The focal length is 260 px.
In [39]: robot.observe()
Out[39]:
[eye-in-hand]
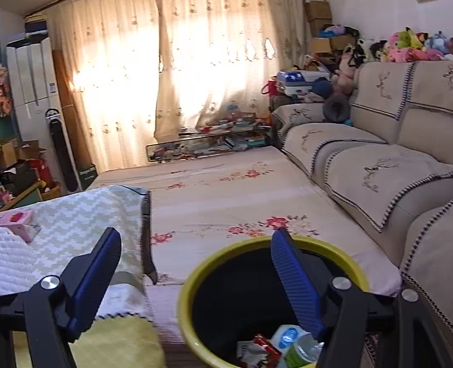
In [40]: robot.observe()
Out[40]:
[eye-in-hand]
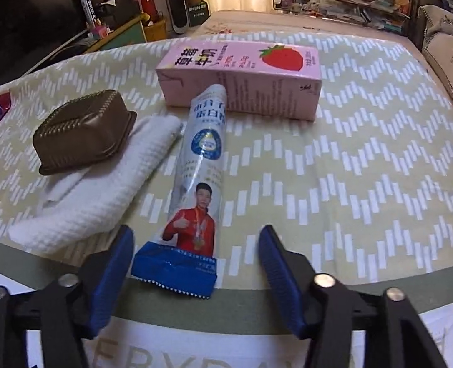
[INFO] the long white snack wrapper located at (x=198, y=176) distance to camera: 4.9 inches
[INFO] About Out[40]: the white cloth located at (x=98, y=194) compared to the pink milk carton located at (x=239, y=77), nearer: The white cloth
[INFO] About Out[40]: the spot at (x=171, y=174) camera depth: 6.2 inches
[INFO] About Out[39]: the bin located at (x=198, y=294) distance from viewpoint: 12.3 inches
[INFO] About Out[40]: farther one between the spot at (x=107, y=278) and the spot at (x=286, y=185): The spot at (x=286, y=185)
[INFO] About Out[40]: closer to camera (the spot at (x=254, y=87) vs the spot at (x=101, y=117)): The spot at (x=101, y=117)
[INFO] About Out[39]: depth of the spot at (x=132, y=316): 8.4 inches
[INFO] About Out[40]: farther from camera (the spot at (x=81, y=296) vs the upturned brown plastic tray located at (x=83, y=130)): The upturned brown plastic tray located at (x=83, y=130)
